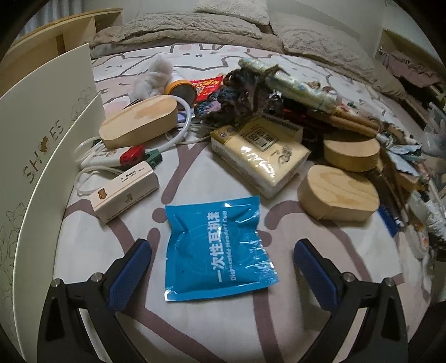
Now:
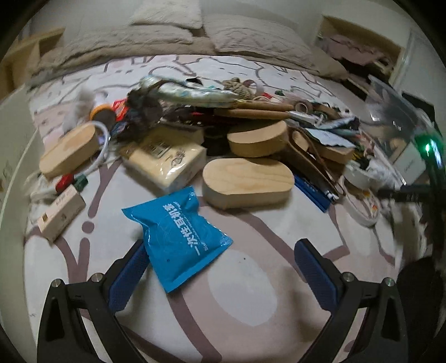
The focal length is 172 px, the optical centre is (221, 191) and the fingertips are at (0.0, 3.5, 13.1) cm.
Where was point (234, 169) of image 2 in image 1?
[334, 179]
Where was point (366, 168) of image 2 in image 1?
[427, 200]
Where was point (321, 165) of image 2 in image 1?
[394, 190]
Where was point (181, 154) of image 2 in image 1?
[288, 151]
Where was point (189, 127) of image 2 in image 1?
[289, 124]
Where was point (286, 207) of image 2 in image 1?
[366, 227]
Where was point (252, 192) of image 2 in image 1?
[350, 208]
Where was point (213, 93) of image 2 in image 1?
[322, 94]
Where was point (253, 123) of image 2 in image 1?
[344, 133]
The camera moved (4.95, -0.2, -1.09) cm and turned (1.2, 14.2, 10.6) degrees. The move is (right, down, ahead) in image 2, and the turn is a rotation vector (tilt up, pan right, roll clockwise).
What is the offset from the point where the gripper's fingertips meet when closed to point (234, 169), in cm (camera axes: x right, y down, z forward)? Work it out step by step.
In image 1: (334, 179)
Lens distortion: too large to triangulate
Estimated depth: about 15.8 cm
Right of the camera = (x - centre x) * depth / focal length = (234 - 221) * 15.8 / 172 = 1.2 cm
Down from the camera = (y - centre y) * depth / focal length = (169 - 191) * 15.8 / 172 = -2.0 cm
From the fingertips = (right, down, depth) - fingertips = (1.2, -2.0, 15.8) - (0.0, 3.5, 13.1) = (1.2, -5.5, 2.7) cm
Between the fingers? no
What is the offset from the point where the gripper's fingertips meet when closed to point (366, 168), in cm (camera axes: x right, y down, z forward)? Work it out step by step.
In image 1: (427, 200)
Lens distortion: too large to triangulate
Estimated depth: about 21.0 cm
Right of the camera: about 24.5 cm
Down from the camera: about -3.9 cm
From the fingertips = (right, down, depth) - fingertips = (24.5, -3.9, 21.0) - (0.0, 3.5, 13.1) = (24.5, -7.4, 7.9) cm
Between the fingers? no
